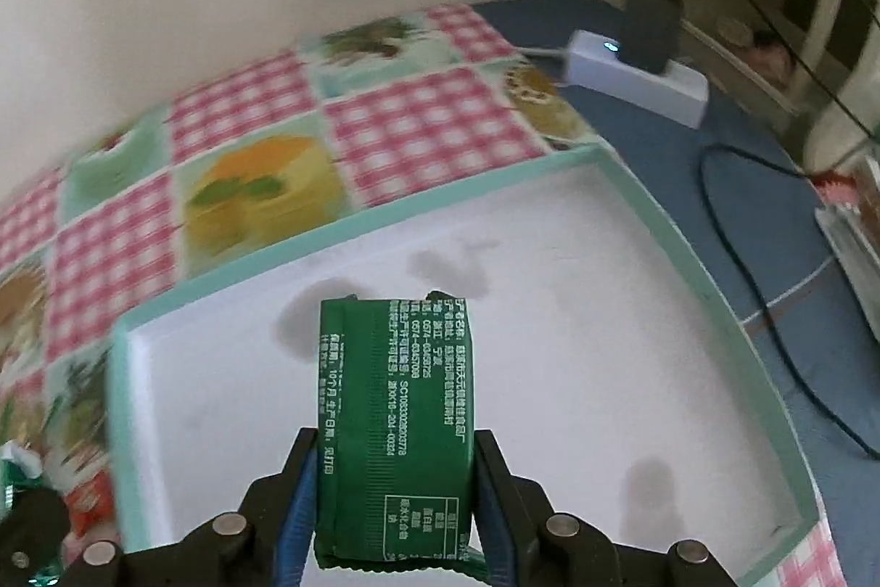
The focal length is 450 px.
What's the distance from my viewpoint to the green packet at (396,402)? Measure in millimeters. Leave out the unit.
105
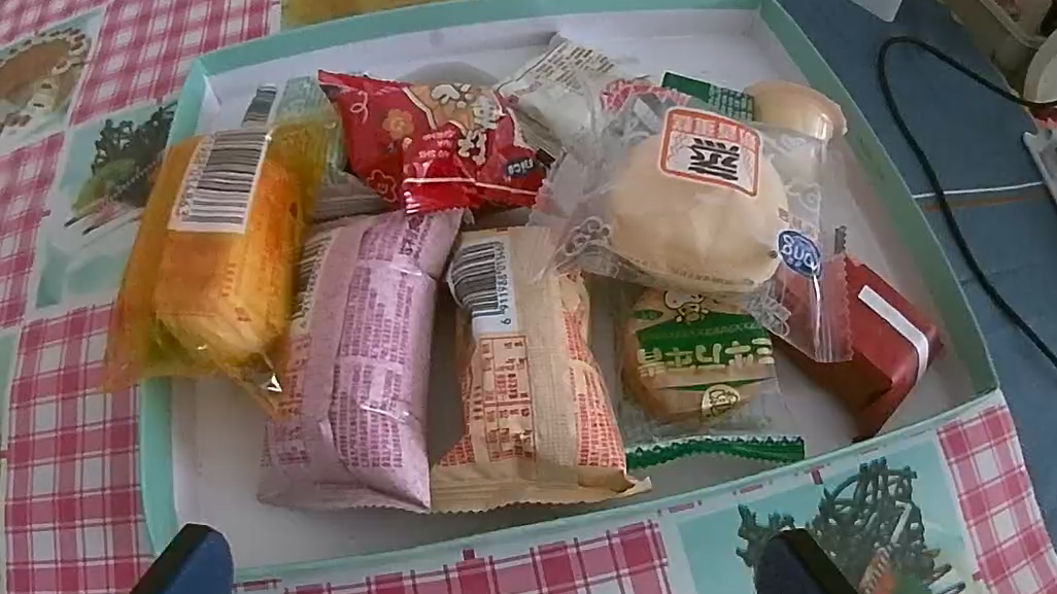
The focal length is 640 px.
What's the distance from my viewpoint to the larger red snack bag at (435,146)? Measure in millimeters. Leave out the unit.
189
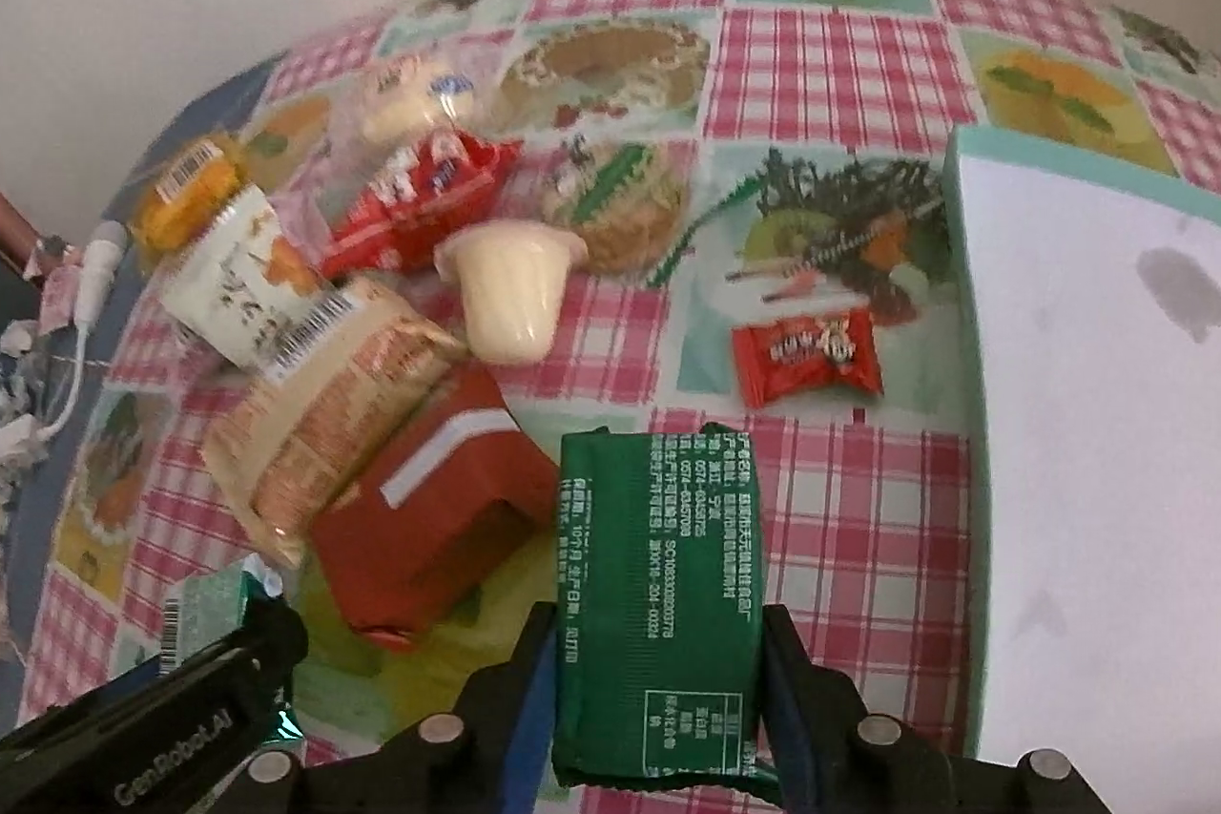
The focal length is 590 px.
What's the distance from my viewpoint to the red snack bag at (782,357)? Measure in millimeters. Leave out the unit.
161
